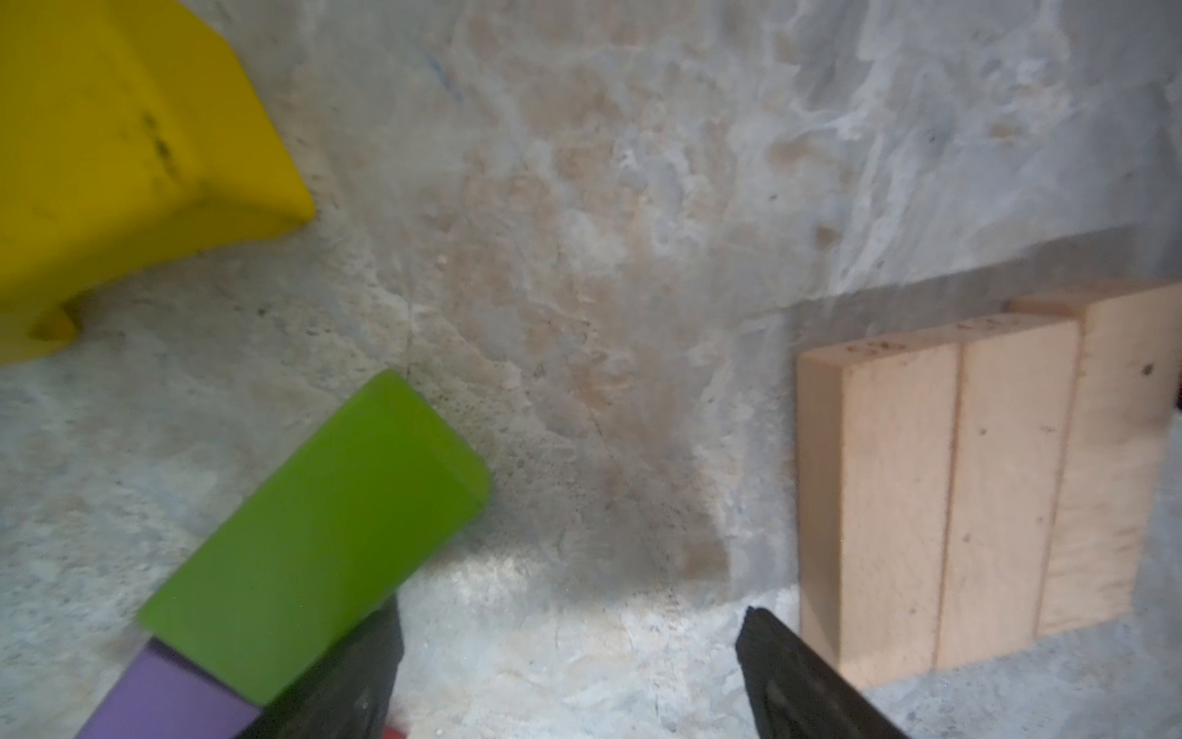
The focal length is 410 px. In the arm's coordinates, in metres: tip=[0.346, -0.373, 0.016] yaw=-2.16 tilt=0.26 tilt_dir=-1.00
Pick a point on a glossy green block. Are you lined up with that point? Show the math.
Glossy green block: at (321, 544)
Spot straight below the gripper: (563, 611)
Gap right in the picture ≈ -0.045 m
Gap up in the picture ≈ 0.030 m
Picture right, in the arm's axes = (cos(yaw), sin(yaw)) = (cos(-2.16), sin(-2.16)) = (-0.556, -0.831)
Picture up, in the arm's axes = (-sin(yaw), cos(yaw)) = (0.831, -0.556)
Move = gap right × picture right + gap up × picture up = -0.045 × (-0.556, -0.831) + 0.030 × (0.831, -0.556) = (0.050, 0.021) m
Target = tip + move = (0.346, -0.373) + (0.050, 0.021) = (0.396, -0.352) m
Length of the move = √(0.050² + 0.021²) = 0.054 m
Lined up (within 0.02 m)? 0.054 ≥ 0.02, so no
